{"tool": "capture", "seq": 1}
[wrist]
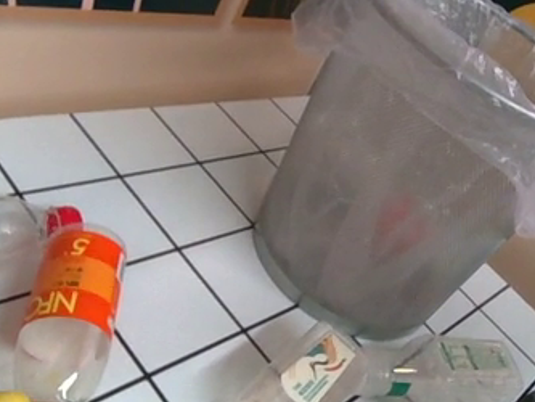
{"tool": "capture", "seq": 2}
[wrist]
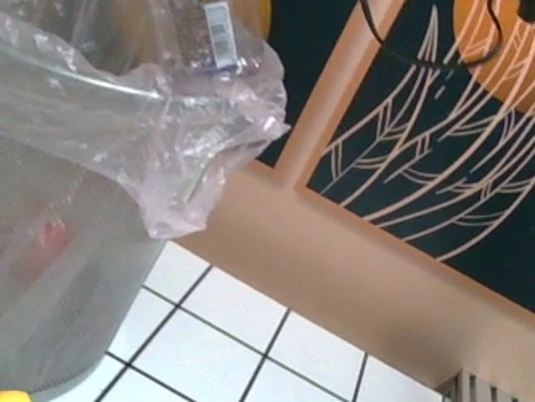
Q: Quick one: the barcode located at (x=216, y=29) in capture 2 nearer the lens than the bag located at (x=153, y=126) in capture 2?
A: no
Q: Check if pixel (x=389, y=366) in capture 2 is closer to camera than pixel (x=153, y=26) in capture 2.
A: no
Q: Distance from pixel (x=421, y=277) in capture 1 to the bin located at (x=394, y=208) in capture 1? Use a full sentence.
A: The real-world distance between the bin located at (x=394, y=208) in capture 1 and pixel (x=421, y=277) in capture 1 is approximately 8.0 cm.
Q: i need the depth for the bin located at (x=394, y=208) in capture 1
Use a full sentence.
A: The depth at the bin located at (x=394, y=208) in capture 1 is 51.3 cm.
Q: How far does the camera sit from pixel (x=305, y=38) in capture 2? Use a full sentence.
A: Pixel (x=305, y=38) in capture 2 sits 68.0 cm from the camera.
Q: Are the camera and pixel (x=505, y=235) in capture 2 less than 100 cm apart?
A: yes
